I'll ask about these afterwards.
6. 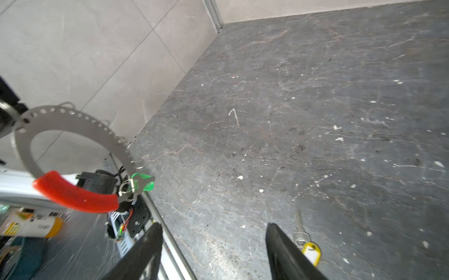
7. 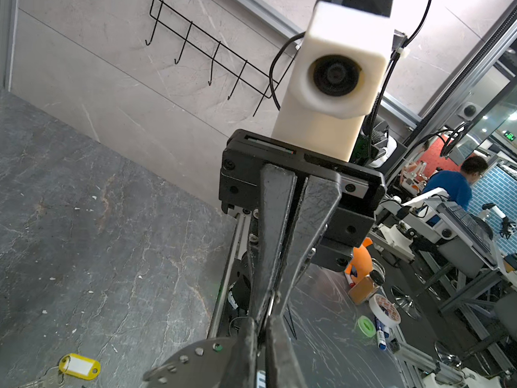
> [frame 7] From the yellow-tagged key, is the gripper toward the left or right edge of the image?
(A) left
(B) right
(B) right
